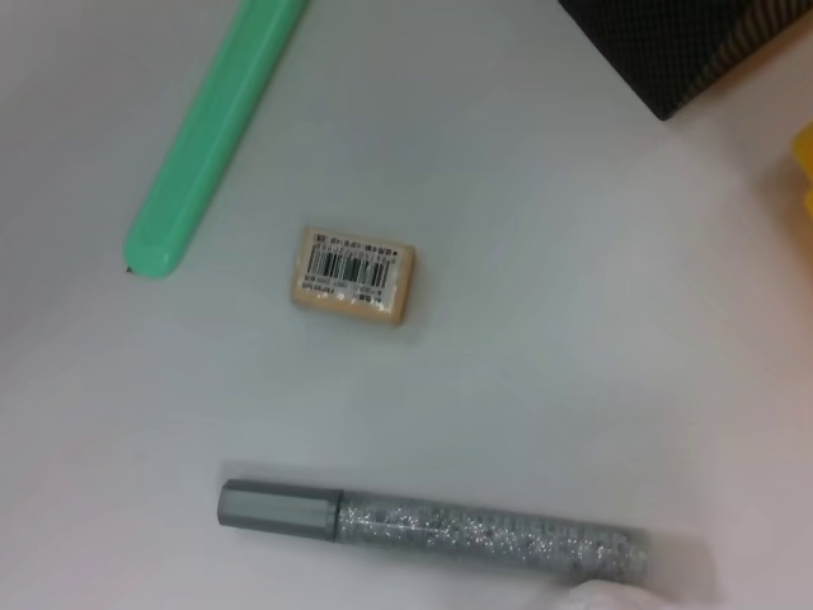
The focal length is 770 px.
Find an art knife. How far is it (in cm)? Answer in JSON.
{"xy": [210, 141], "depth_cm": 22.7}
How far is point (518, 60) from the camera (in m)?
0.231
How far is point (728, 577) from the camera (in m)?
0.206
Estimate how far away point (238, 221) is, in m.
0.229
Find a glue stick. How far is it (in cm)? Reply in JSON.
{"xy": [432, 528], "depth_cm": 20.0}
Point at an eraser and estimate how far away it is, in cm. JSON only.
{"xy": [357, 272], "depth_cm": 21.3}
